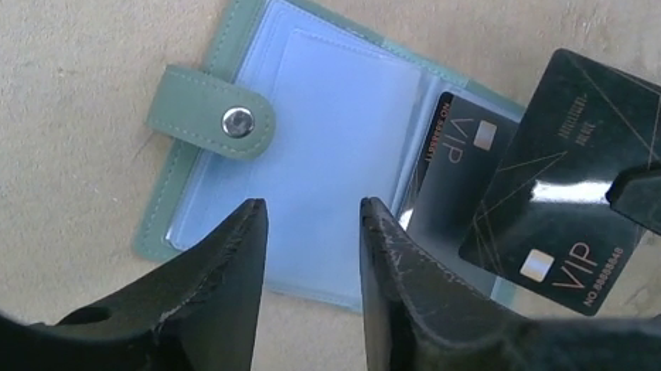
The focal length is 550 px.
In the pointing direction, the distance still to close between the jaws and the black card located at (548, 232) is 2 cm.
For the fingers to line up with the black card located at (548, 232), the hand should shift 8 cm right.
